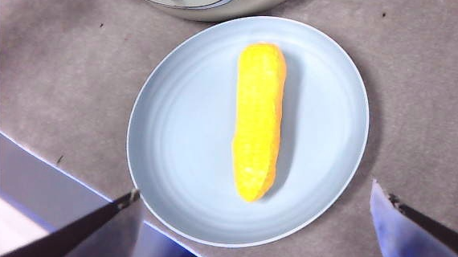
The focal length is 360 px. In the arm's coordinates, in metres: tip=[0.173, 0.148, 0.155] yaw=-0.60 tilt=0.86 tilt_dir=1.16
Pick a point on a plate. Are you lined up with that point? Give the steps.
Plate: pixel (180, 138)
Spot straight below the gripper: (301, 256)
Gap right in the image ≈ -0.101 m
Gap up in the image ≈ 0.100 m
Image right, in the arm's axes = (cos(yaw), sin(yaw)) = (cos(-0.60), sin(-0.60)) = (0.825, -0.565)
Image up, in the arm's axes = (-sin(yaw), cos(yaw)) = (0.565, 0.825)
Move = gap right × image right + gap up × image up = -0.101 × (0.825, -0.565) + 0.100 × (0.565, 0.825) = (-0.027, 0.140) m
Target = tip + move = (0.173, 0.148) + (-0.027, 0.140) = (0.146, 0.288) m
Length of the move = √((-0.027)² + 0.140²) = 0.143 m
Lined up (within 0.02 m)? 0.143 ≥ 0.02, so no
